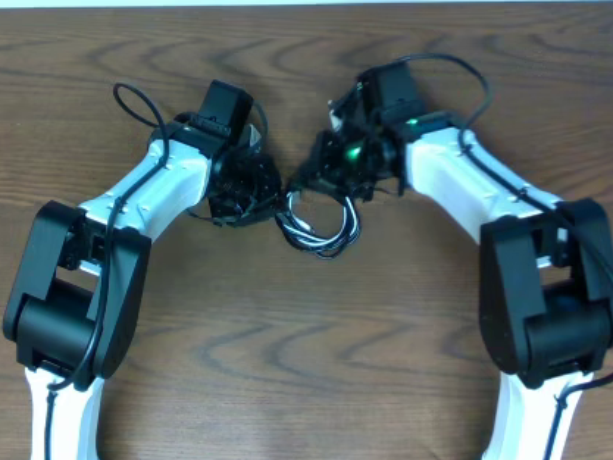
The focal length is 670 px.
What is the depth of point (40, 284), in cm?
52.7
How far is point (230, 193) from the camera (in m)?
0.81
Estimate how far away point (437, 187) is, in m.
0.65
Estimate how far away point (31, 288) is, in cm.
52.9
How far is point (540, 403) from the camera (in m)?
0.56
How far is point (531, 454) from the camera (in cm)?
60.9
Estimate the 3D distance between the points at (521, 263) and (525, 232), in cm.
2.3
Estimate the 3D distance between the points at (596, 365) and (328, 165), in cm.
39.5
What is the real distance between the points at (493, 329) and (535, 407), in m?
0.08
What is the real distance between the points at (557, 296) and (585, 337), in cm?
3.6
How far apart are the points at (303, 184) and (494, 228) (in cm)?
40.5
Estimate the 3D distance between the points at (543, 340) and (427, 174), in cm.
21.2
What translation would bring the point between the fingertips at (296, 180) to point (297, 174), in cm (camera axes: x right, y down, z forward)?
0.1, -0.7, -1.0
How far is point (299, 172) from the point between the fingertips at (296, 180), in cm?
1.6
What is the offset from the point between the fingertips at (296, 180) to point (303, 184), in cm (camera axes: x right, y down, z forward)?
0.6, 0.9, -3.4
